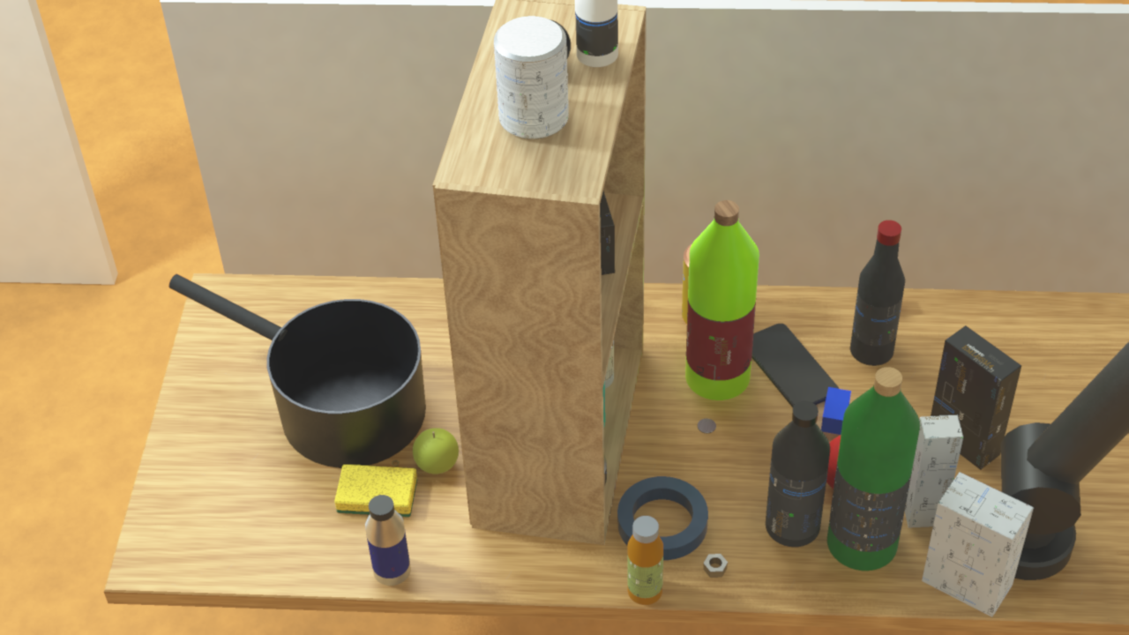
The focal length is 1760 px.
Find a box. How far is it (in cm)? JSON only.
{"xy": [932, 467], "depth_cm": 212.7}
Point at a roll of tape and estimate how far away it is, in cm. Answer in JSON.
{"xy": [671, 493], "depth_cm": 224.3}
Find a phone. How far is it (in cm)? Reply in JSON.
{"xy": [790, 365], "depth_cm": 239.6}
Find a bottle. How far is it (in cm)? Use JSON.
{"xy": [387, 541], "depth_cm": 211.1}
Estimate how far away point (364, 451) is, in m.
2.284
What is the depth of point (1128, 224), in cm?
259.9
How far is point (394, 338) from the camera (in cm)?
238.0
